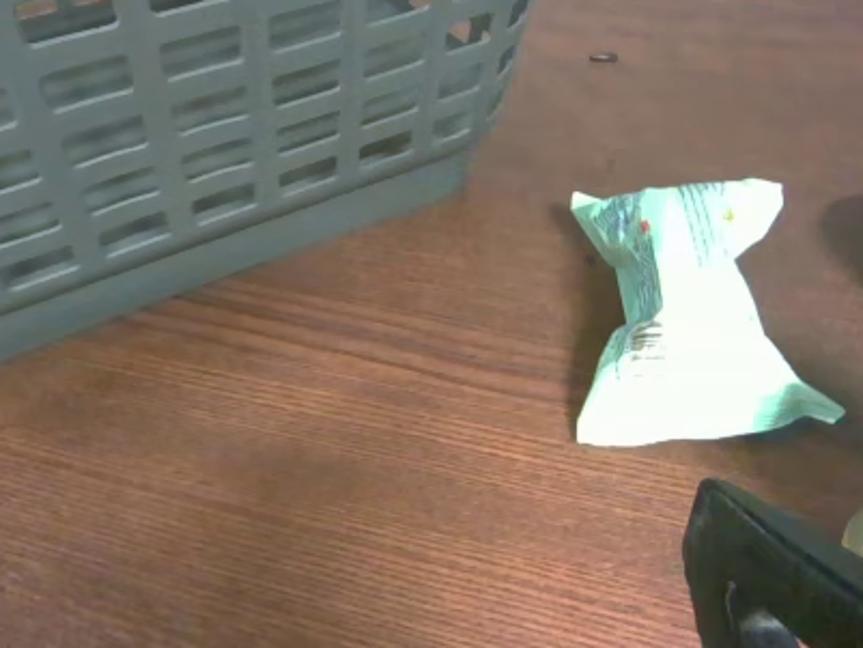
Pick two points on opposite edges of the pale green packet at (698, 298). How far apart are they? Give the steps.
Physical size ~ 9.9 cm
Endpoints: (690, 183), (710, 439)
Size in pixels = sqrt((710 - 690)**2 + (439 - 183)**2) = 257 px
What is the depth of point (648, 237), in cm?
26.5
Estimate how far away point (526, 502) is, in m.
0.237
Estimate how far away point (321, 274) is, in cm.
31.9
